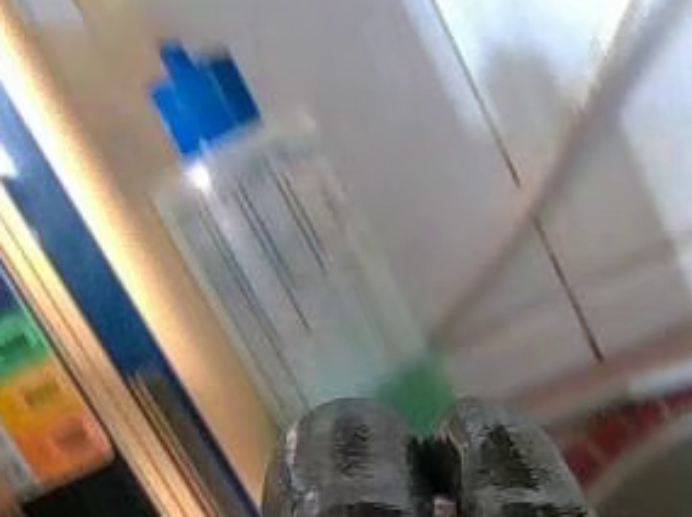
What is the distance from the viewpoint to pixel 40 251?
327mm

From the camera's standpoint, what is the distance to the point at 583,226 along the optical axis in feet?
1.553

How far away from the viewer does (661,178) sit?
0.464m

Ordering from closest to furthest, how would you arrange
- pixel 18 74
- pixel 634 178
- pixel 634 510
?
pixel 18 74
pixel 634 510
pixel 634 178

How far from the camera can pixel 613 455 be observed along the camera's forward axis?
388mm

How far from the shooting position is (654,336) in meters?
0.474

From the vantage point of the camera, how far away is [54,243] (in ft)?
1.069

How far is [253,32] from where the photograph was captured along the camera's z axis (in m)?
0.488

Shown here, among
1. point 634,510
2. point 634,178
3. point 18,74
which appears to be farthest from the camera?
point 634,178

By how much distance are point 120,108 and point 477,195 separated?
0.626ft

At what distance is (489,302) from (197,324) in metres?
0.201

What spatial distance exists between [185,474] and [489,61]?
24.7cm

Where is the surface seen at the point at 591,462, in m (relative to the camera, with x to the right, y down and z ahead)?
(0.100, 0.083, 0.391)

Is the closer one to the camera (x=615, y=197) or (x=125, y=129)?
(x=125, y=129)

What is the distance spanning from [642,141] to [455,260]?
4.07 inches

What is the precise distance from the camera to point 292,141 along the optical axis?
320 millimetres

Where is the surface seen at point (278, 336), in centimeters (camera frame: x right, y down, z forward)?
(-2.2, 2.5, 31.3)

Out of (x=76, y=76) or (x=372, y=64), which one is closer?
(x=76, y=76)

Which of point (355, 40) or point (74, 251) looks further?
point (355, 40)

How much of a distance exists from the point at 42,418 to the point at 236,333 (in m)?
0.080

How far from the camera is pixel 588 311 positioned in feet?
1.571

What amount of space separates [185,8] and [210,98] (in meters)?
0.188

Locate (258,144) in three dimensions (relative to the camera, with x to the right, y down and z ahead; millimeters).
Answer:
(-27, -35, 317)
